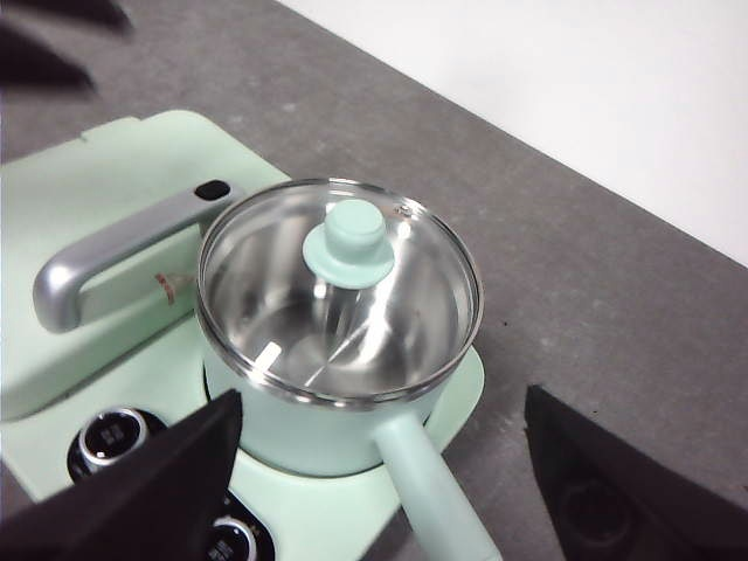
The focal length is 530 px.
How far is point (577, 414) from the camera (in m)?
0.106
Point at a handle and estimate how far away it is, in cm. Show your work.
Pixel: (59, 283)
Endpoints: (36, 313), (201, 184)
Size in the image = √((201 - 36)² + (313 - 184)²) = 209 px
Actual size ≈ 12.0 cm
Distance from the camera = focal length × actual size / size in the image = 530 × 12.0 / 209 = 30.4 cm
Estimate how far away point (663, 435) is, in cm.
43.9
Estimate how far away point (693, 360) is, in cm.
50.2
